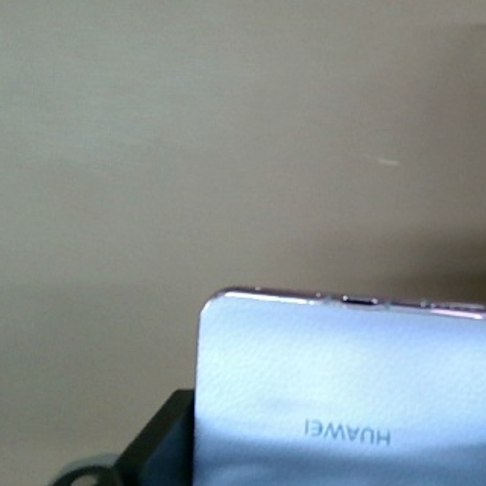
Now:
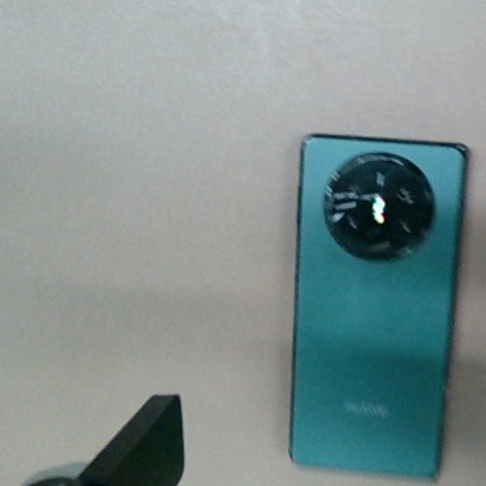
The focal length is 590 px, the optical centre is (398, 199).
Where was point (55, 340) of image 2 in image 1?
out of view
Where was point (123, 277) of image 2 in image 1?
out of view
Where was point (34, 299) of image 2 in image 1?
out of view
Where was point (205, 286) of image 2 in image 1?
out of view
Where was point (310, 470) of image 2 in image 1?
out of view
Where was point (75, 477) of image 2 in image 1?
on the gripper
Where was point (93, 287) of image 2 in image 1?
out of view
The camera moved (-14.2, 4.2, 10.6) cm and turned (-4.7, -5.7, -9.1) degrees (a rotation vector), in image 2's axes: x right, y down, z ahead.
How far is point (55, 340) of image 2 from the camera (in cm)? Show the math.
In image 1: out of view, so can't triangulate
Depth by eye ~ 27.8 cm
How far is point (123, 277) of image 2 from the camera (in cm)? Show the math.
In image 1: out of view, so can't triangulate
Depth by eye ~ 27.2 cm
